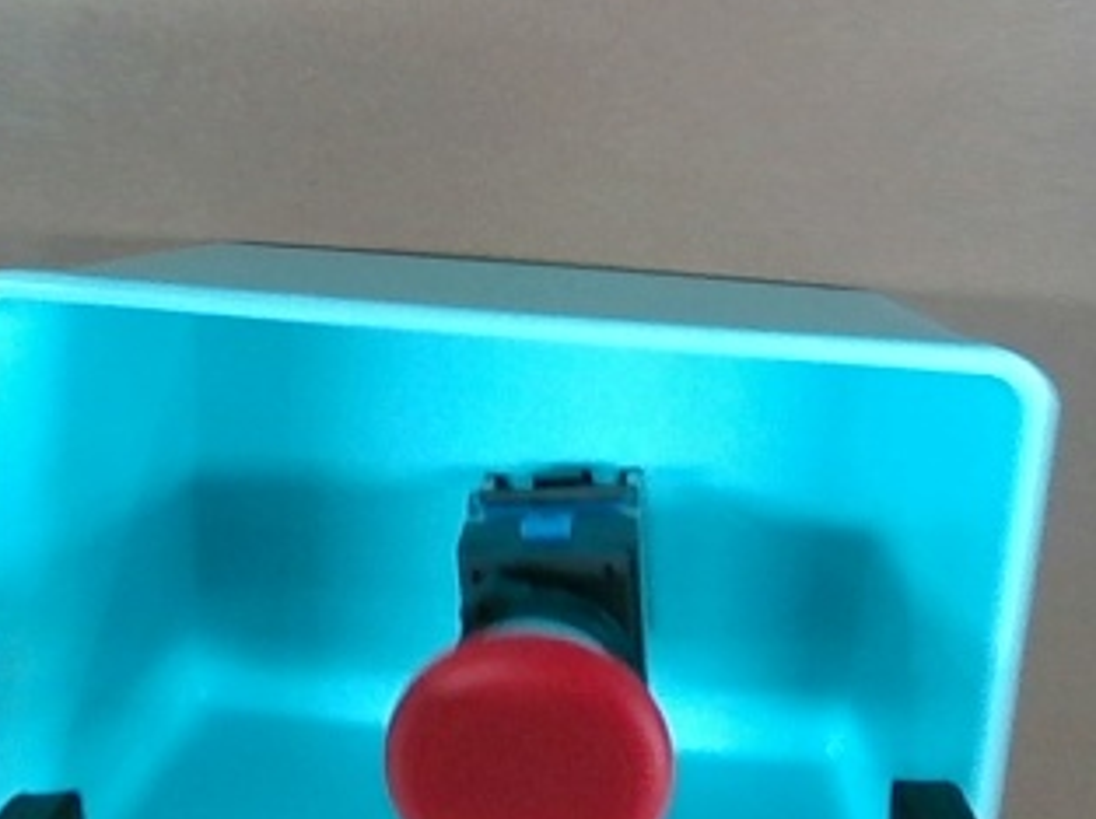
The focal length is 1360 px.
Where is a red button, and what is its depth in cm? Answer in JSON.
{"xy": [526, 747], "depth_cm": 17.8}
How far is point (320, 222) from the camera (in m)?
0.244
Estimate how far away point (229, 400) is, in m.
0.249
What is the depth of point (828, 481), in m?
0.245
